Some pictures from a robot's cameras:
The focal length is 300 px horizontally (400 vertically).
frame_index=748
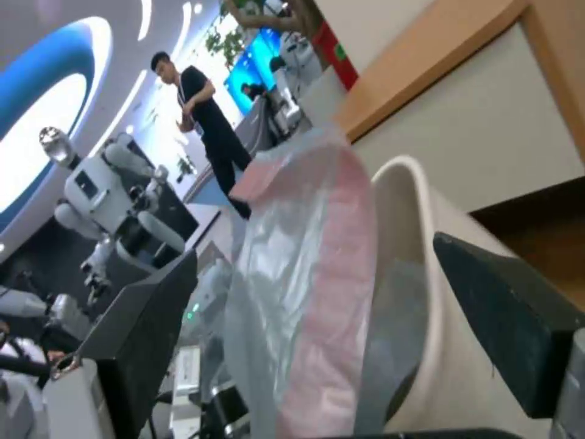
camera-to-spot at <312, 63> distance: 8.1 ft
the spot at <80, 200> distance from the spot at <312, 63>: 6.1 ft
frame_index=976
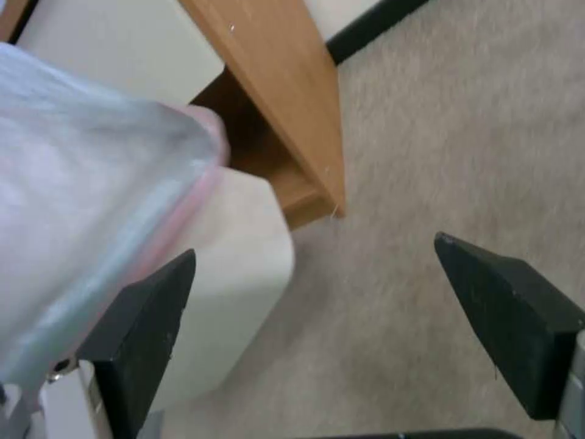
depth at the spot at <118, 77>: 1.2 ft
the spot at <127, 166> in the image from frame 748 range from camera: 6.6 ft
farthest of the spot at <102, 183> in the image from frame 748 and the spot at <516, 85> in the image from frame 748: the spot at <102, 183> in the image from frame 748
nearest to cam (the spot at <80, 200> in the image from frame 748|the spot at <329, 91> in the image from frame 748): the spot at <329, 91> in the image from frame 748
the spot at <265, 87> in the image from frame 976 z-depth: 1.3 ft
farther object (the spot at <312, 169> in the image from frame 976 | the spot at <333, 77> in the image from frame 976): the spot at <333, 77> in the image from frame 976
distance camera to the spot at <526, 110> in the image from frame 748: 1.1 ft
